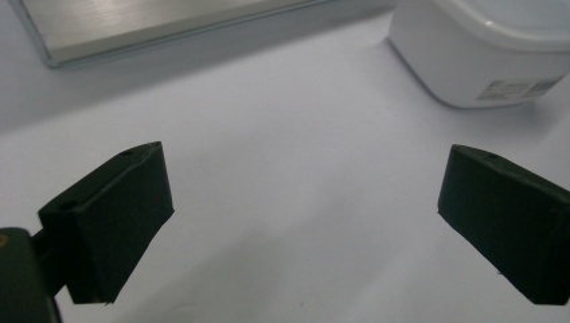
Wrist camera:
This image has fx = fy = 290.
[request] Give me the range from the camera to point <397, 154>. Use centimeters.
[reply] 18.9cm
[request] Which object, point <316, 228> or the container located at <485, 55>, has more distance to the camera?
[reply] the container located at <485, 55>
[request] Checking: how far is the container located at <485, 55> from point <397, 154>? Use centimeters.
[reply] 8.6cm
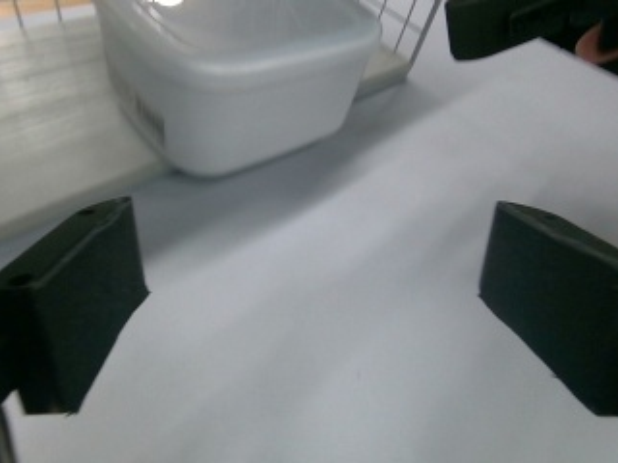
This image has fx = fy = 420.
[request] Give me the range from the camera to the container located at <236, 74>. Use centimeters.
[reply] 16.4cm
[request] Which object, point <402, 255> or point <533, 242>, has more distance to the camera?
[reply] point <402, 255>
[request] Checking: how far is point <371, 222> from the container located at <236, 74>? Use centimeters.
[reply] 11.3cm
